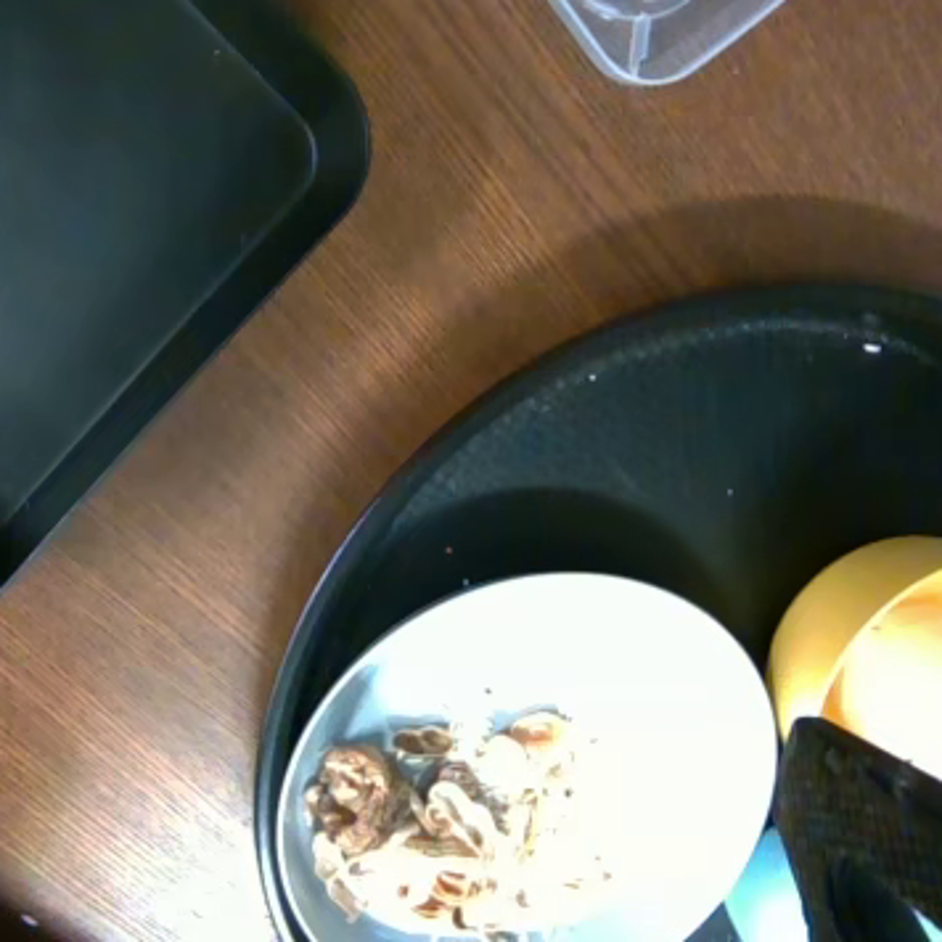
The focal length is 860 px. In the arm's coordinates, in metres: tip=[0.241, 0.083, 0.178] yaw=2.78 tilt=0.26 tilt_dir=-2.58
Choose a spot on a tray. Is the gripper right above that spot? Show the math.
Tray: pixel (771, 427)
Spot straight below the gripper: (276, 425)
Offset right in the picture ≈ 0.174 m
Offset up in the picture ≈ -0.004 m
Picture right, in the arm's axes = (cos(yaw), sin(yaw)) = (cos(2.78), sin(2.78)) = (-0.935, 0.354)
Picture up, in the arm's axes = (-sin(yaw), cos(yaw)) = (-0.354, -0.935)
Move = offset right · picture right + offset up · picture up = 0.174 · (-0.935, 0.354) + (-0.004) · (-0.354, -0.935) = (-0.161, 0.065) m
New position = tip + move = (0.241, 0.083) + (-0.161, 0.065) = (0.080, 0.148) m
Length of the move = √((-0.161)² + 0.065²) = 0.174 m
Lined up (within 0.02 m)? 0.174 ≥ 0.02, so no
